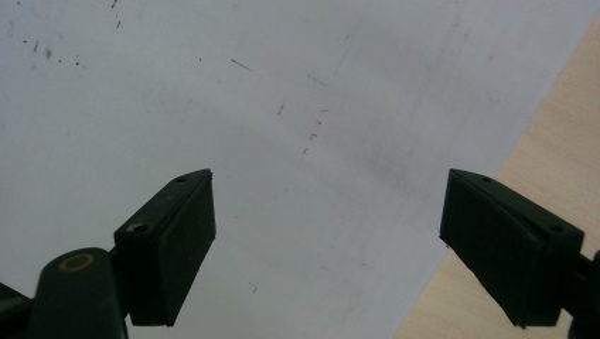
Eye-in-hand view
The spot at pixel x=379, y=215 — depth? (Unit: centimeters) about 20.6 cm
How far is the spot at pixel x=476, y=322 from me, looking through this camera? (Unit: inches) about 9.0 in
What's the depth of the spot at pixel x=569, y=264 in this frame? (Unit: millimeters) about 65 mm
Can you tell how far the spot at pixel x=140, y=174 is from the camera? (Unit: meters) about 0.221 m
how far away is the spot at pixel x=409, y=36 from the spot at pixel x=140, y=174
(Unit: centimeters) about 20.4 cm
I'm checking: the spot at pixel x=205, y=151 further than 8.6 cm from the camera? yep
